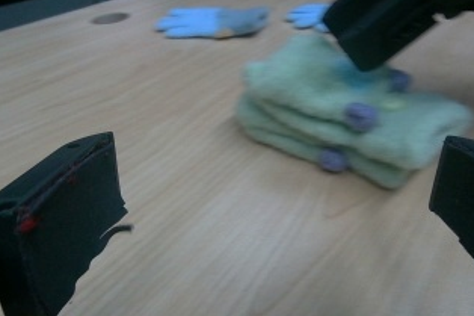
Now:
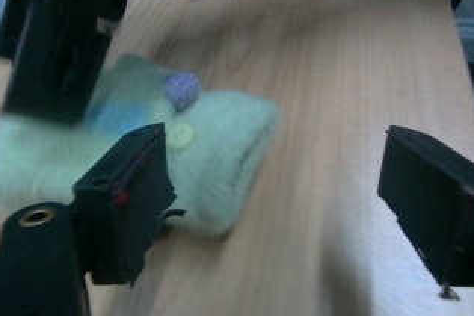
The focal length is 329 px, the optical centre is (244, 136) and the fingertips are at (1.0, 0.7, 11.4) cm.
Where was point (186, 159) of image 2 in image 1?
[396, 116]
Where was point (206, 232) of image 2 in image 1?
[379, 182]
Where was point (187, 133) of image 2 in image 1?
[398, 103]
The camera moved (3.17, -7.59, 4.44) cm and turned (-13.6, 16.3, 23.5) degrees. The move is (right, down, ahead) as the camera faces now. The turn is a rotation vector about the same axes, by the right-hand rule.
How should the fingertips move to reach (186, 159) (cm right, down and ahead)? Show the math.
Same point in image 1: (396, 116)
Lens distortion: small
With the camera's turn undone = (396, 116) rotated by (13.6, -16.3, -23.5) degrees = (265, 1)
Parallax in y = 1 - 159 = -158 px
Pixels from centre = 1 - 136 = -135 px
Depth = (focal length * move down - pixels from centre * move ahead) / parallax = (329 * (-7.59) - (-135) * 4.44) / (-158) = (-2497.11 - (-599.4)) / (-158) = -1897.71 / (-158) = 12.0 cm
Right of the camera = (x - centre x) * depth / focal length = (186 - 244) * 12.0 / 329 = -2.1 cm
Down from the camera = (y - centre y) * depth / focal length = (159 - 136) * 12.0 / 329 = 0.8 cm
From the fingertips = (right, down, depth) - fingertips = (-2.1, 0.8, 12.0) - (1.0, 0.7, 11.4) = (-3.1, 0.1, 0.6) cm
Would the fingertips close on that exact spot? maybe
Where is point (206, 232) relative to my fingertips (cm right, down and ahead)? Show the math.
Same point in image 1: (379, 182)
Lens distortion: small
With the camera's turn undone = (379, 182) rotated by (13.6, -16.3, -23.5) degrees = (273, 69)
Parallax in y = 69 - 232 = -163 px
Pixels from centre = 69 - 136 = -67 px
Depth = (focal length * move down - pixels from centre * move ahead) / parallax = (329 * (-7.59) - (-67) * 4.44) / (-163) = (-2497.11 - (-297.48)) / (-163) = -2199.63 / (-163) = 13.5 cm
Right of the camera = (x - centre x) * depth / focal length = (206 - 244) * 13.5 / 329 = -1.6 cm
Down from the camera = (y - centre y) * depth / focal length = (232 - 136) * 13.5 / 329 = 3.9 cm
From the fingertips = (right, down, depth) - fingertips = (-1.6, 3.9, 13.5) - (1.0, 0.7, 11.4) = (-2.6, 3.2, 2.1) cm
Would the fingertips close on that exact spot? no
